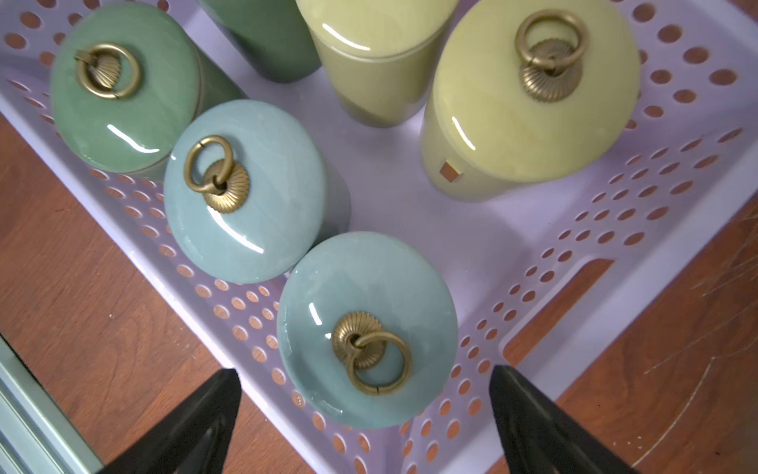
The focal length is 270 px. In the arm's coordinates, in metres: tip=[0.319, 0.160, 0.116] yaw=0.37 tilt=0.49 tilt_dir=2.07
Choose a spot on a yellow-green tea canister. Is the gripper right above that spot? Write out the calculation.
Yellow-green tea canister: at (377, 40)
Spot straight below the gripper: (371, 376)
Error right in the picture ~ 0.001 m
Error up in the picture ~ 0.129 m
Picture right, in the arm's axes = (cos(yaw), sin(yaw)) = (cos(0.37), sin(0.37)) = (0.932, 0.362)
Picture up, in the arm's axes = (-sin(yaw), cos(yaw)) = (-0.362, 0.932)
Move = error right * picture right + error up * picture up = 0.001 * (0.932, 0.362) + 0.129 * (-0.362, 0.932) = (-0.046, 0.121) m
New position = tip + move = (0.319, 0.160) + (-0.046, 0.121) = (0.273, 0.281) m
Distance to move = sqrt((-0.046)**2 + 0.121**2) = 0.129 m
Lined up (within 0.02 m)? 0.129 >= 0.02, so no
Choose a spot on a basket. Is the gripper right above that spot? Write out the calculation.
Basket: at (638, 211)
Spot straight below the gripper: (371, 376)
Error right in the picture ~ 0.134 m
Error up in the picture ~ 0.064 m
Picture right, in the arm's axes = (cos(yaw), sin(yaw)) = (cos(0.37), sin(0.37)) = (0.932, 0.362)
Picture up, in the arm's axes = (-sin(yaw), cos(yaw)) = (-0.362, 0.932)
Move = error right * picture right + error up * picture up = 0.134 * (0.932, 0.362) + 0.064 * (-0.362, 0.932) = (0.102, 0.108) m
New position = tip + move = (0.319, 0.160) + (0.102, 0.108) = (0.421, 0.268) m
Distance to move = sqrt(0.102**2 + 0.108**2) = 0.149 m
Lined up (within 0.02 m)? 0.149 >= 0.02, so no
